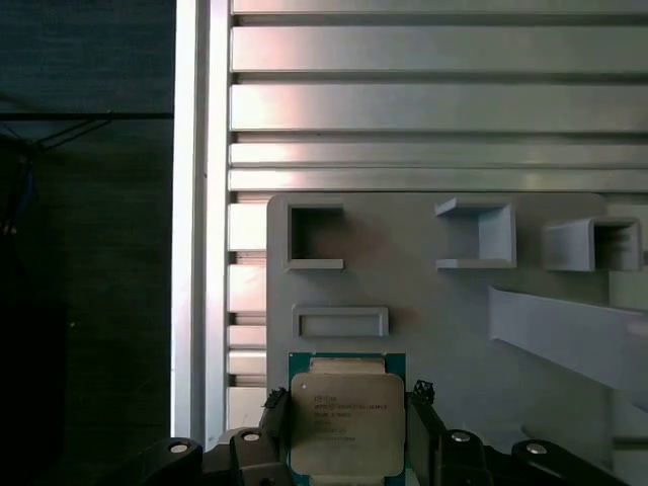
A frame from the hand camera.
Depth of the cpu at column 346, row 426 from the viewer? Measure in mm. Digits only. 151
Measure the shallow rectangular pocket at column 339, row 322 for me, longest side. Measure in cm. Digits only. 5.6
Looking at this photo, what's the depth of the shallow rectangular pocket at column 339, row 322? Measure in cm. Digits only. 24.4
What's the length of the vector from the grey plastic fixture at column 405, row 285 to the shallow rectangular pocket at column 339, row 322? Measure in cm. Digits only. 4.8
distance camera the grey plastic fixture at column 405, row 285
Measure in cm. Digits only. 25.3
